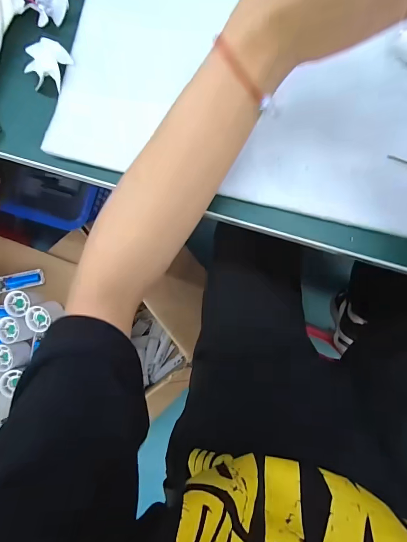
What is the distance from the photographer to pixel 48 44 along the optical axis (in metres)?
0.272

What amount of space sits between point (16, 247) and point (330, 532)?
2.987 ft

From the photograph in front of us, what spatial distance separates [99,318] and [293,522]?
0.210 meters

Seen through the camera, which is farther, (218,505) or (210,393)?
(210,393)

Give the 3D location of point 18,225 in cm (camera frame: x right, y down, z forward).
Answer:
(-55.5, -13.6, 99.5)

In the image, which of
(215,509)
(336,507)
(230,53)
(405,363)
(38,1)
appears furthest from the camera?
(405,363)

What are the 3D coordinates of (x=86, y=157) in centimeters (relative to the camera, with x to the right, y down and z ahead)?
(-10.8, -10.6, 30.9)

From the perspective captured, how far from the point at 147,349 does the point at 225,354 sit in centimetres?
50.9

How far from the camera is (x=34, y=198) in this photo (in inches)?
40.13

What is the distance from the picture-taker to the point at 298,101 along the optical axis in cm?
24.5

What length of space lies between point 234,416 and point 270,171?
348 millimetres

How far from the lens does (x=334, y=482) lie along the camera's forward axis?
0.269m

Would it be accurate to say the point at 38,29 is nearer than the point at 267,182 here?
No

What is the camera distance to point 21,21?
0.935 feet

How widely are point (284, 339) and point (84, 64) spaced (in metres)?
0.406

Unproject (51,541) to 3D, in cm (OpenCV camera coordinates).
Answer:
(-7.0, 12.4, 14.9)

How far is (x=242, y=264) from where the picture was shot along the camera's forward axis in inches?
18.72

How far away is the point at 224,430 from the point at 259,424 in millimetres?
51

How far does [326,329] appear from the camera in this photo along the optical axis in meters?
0.873

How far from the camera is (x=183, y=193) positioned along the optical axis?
22.0cm

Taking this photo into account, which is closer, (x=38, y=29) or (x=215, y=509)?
(x=215, y=509)

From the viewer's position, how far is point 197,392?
0.461 metres

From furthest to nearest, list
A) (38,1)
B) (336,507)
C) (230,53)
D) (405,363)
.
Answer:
(405,363)
(38,1)
(336,507)
(230,53)
